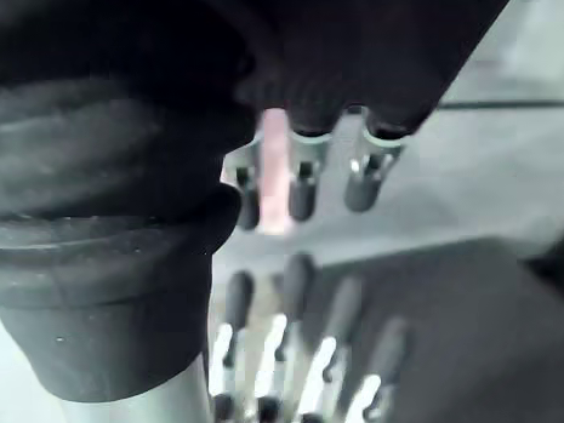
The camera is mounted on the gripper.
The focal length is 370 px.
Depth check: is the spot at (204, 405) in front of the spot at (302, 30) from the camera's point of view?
No.
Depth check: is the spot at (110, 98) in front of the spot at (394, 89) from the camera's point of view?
Yes.
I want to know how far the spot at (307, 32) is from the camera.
~2.6 inches.
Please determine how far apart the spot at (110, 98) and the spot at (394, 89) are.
~2.6 inches.
